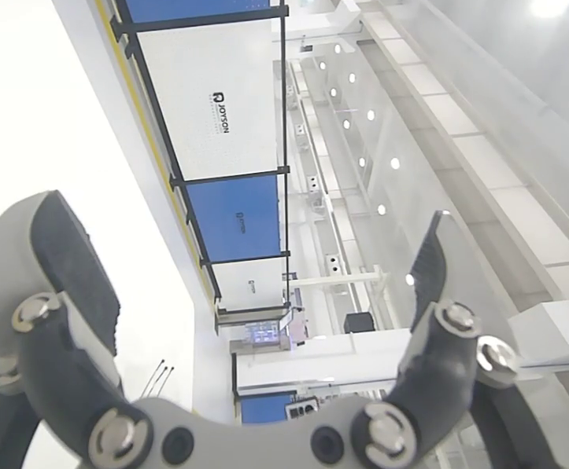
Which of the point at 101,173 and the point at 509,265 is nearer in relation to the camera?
the point at 101,173

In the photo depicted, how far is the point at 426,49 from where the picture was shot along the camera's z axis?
4.130 metres

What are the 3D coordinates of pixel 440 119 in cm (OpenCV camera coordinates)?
(157.3, -116.9, 376.7)

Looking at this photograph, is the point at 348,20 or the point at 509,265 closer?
the point at 509,265

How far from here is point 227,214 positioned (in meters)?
2.634

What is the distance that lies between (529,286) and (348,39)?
3.911 m

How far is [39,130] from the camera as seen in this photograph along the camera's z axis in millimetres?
325

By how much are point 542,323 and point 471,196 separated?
145.9 centimetres

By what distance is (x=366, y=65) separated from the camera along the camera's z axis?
5.204 metres

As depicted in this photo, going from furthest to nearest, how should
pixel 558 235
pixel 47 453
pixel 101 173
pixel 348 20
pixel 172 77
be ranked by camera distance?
pixel 348 20
pixel 558 235
pixel 172 77
pixel 101 173
pixel 47 453

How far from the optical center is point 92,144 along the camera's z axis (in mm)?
438

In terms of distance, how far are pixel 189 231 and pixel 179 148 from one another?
792 millimetres

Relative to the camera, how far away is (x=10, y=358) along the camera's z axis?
0.261 feet

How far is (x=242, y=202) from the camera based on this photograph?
256.0cm

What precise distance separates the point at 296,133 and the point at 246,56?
14.279 ft

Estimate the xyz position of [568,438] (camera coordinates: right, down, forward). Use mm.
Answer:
(2045, 1467, 2932)

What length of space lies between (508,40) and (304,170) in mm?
3138

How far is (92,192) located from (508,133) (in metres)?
3.767

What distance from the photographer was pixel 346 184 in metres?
5.767

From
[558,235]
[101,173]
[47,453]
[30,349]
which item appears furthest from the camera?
[558,235]

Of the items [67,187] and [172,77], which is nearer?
[67,187]

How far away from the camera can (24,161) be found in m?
0.302

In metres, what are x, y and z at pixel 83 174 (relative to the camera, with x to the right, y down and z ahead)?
(-0.241, -0.071, 0.415)
